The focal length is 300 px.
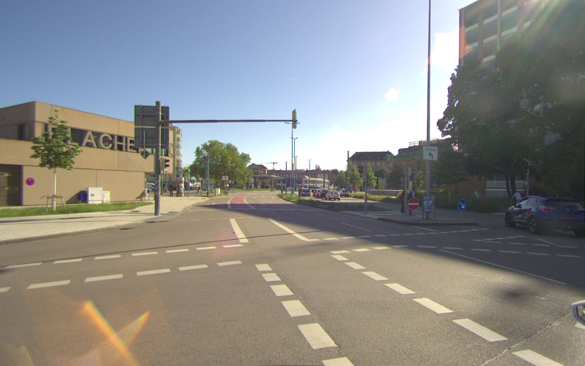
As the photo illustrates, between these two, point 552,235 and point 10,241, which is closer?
point 10,241

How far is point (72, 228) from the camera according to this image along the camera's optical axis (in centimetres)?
1001

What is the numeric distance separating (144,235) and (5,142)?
20.0 meters

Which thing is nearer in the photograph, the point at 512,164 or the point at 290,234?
the point at 290,234

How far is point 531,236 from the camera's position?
10693 mm

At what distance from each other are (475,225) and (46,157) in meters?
22.8

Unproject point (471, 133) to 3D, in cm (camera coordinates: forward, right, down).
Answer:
(3237, 1906, -540)

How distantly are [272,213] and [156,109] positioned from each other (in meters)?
8.61

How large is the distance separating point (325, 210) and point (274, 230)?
33.4ft

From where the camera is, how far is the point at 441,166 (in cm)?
3206

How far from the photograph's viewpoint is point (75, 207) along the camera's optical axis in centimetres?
1764

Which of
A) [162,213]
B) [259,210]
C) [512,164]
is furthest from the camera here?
[512,164]

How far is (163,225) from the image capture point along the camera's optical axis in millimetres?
11533

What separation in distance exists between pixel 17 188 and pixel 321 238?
24479mm

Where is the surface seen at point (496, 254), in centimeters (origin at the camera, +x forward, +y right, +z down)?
(733, 492, 162)

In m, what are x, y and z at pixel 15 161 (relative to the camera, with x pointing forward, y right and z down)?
(21.45, -20.01, -1.60)

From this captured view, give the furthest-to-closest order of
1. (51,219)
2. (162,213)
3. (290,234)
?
(162,213) → (51,219) → (290,234)

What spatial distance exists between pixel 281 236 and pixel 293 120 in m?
11.6

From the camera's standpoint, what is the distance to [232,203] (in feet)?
85.4

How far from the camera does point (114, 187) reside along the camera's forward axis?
28055 mm

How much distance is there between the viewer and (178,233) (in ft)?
30.3

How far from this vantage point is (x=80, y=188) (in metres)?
25.3

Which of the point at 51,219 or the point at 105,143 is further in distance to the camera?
the point at 105,143
